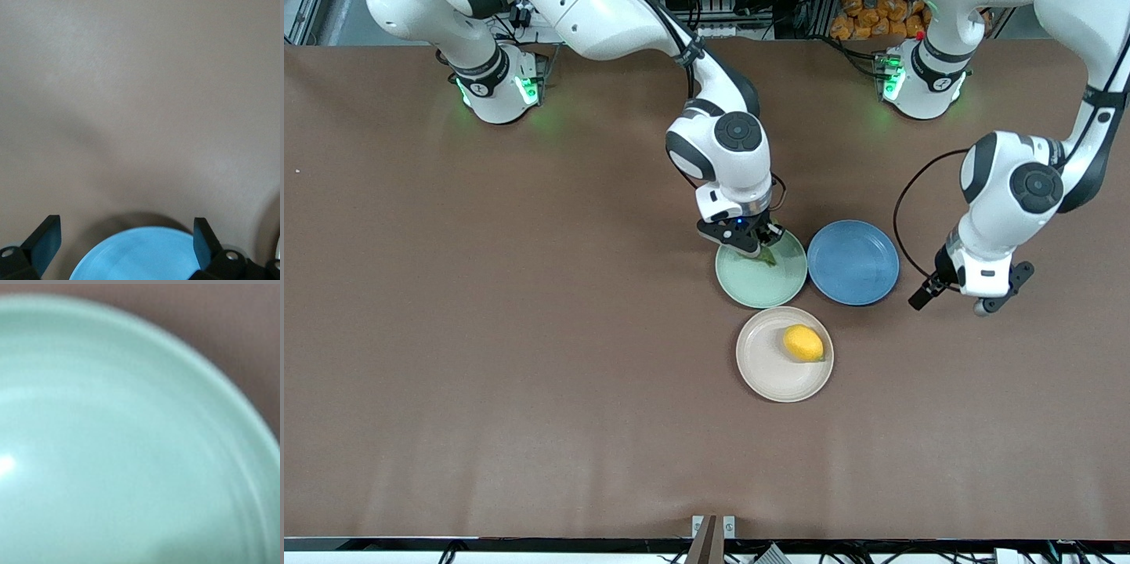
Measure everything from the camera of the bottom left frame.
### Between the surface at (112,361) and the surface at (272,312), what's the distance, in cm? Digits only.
6.2

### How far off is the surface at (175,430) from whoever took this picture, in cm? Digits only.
19.9

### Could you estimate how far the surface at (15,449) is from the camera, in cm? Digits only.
20.6

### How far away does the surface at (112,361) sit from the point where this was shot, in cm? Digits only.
19.6

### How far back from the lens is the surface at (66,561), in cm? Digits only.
20.7

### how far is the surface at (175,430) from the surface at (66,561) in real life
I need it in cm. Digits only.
6.4

